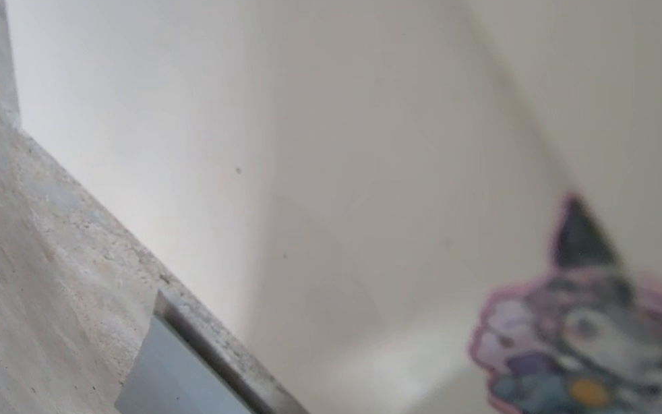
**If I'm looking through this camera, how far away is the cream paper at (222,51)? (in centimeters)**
5.7 centimeters

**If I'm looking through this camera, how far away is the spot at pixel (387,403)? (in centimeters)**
7.5 centimeters

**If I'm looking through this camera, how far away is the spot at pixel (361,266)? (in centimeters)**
6.3 centimeters

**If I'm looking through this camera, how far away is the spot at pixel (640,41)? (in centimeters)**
3.6 centimeters

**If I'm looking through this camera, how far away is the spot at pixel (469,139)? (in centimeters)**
4.6 centimeters

